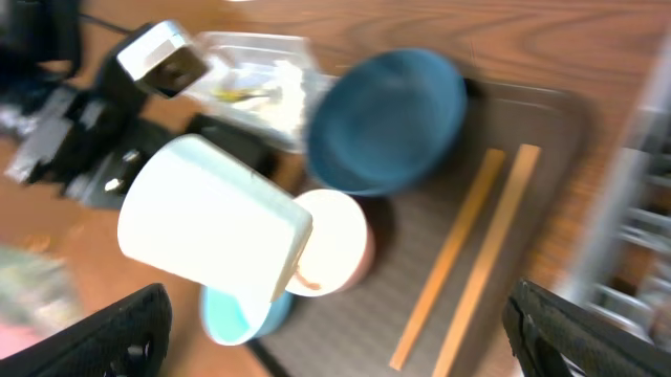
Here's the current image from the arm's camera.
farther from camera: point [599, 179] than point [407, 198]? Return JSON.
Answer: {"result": false}
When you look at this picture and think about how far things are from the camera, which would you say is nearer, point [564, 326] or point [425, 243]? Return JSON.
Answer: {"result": "point [564, 326]"}
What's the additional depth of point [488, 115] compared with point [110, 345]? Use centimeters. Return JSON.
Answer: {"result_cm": 30.5}
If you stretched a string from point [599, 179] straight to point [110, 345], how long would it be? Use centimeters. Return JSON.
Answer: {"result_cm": 35.8}
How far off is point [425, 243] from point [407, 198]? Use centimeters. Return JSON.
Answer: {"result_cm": 5.8}
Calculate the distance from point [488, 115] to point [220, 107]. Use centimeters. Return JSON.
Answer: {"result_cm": 40.7}
